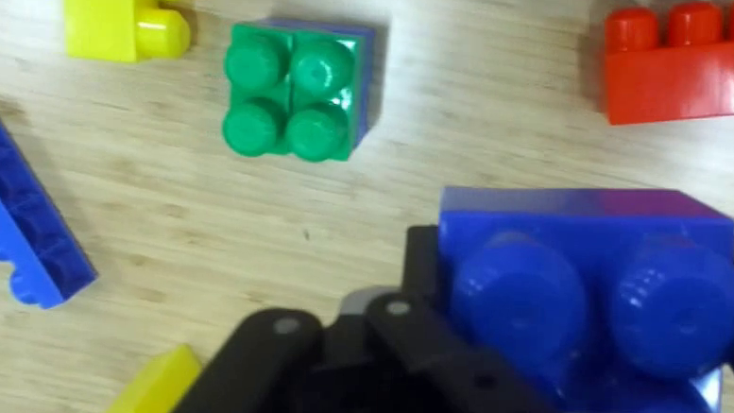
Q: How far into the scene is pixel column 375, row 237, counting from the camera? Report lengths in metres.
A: 0.44
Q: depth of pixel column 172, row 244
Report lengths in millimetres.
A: 469
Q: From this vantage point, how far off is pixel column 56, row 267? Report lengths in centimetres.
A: 46
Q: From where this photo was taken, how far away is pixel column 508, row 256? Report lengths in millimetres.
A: 127
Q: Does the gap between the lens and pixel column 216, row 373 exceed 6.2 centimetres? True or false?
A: True
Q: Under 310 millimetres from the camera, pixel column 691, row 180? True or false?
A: False
